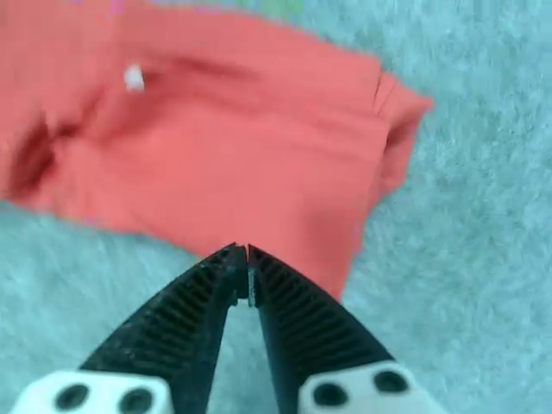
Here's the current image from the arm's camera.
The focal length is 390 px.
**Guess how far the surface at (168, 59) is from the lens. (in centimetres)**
18.5 centimetres

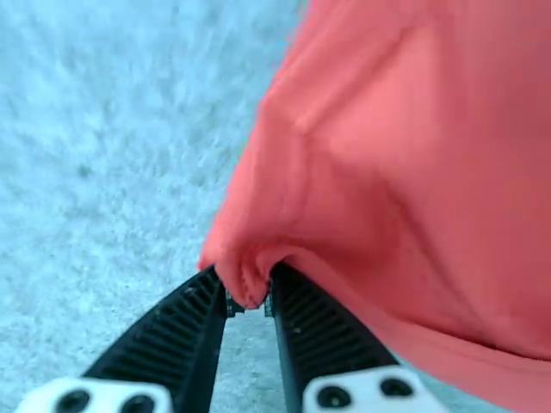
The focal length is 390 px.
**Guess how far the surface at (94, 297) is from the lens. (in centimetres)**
14.7 centimetres

